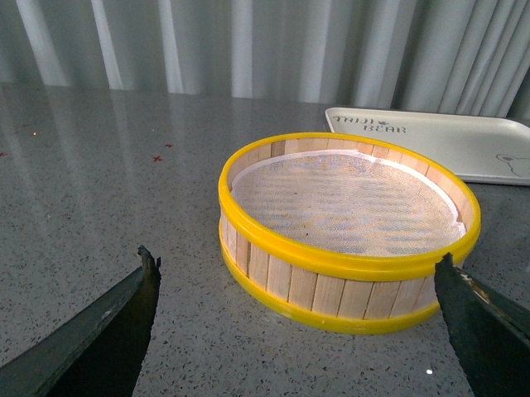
| depth reading for the steamer basket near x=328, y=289 (meters) | 0.22 |
| gripper-frame up/down to the steamer basket (meters; positive means up) | -0.09 |
| side shift to align with the steamer basket (meters; count left as positive) | -0.03 |
